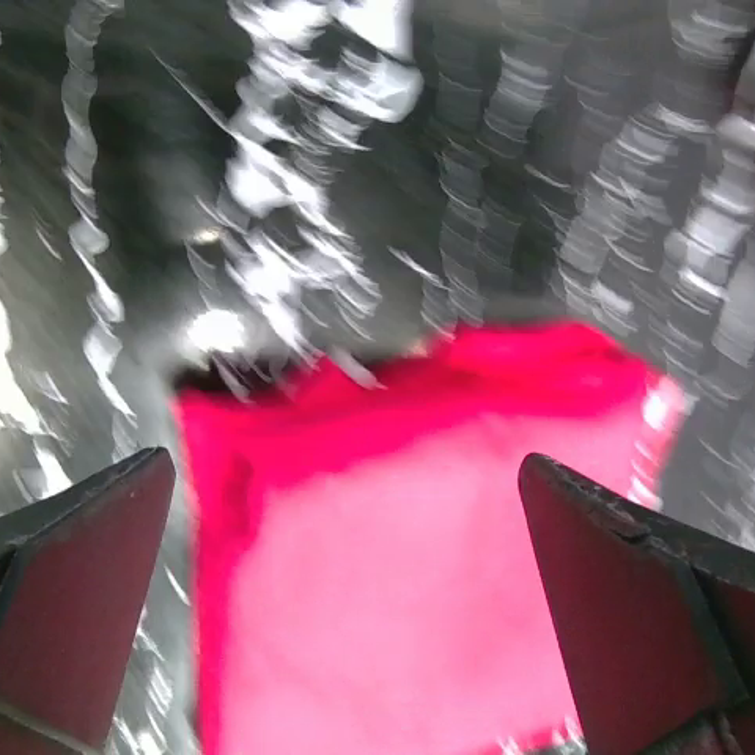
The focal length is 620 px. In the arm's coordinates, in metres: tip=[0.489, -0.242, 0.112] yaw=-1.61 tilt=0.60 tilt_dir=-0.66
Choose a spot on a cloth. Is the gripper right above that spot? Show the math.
Cloth: at (373, 614)
Spot straight below the gripper: (255, 343)
Error right in the image ≈ 0.044 m
Error up in the image ≈ -0.130 m
Image right, in the arm's axes = (cos(yaw), sin(yaw)) = (cos(-1.61), sin(-1.61)) = (-0.039, -0.999)
Image up, in the arm's axes = (-sin(yaw), cos(yaw)) = (0.999, -0.039)
Move = error right · image right + error up · image up = 0.044 · (-0.039, -0.999) + (-0.130) · (0.999, -0.039) = (-0.132, -0.039) m
New position = tip + move = (0.489, -0.242) + (-0.132, -0.039) = (0.357, -0.281) m
Distance to move = √((-0.132)² + (-0.039)²) = 0.138 m
Lined up (within 0.02 m)? 0.138 ≥ 0.02, so no
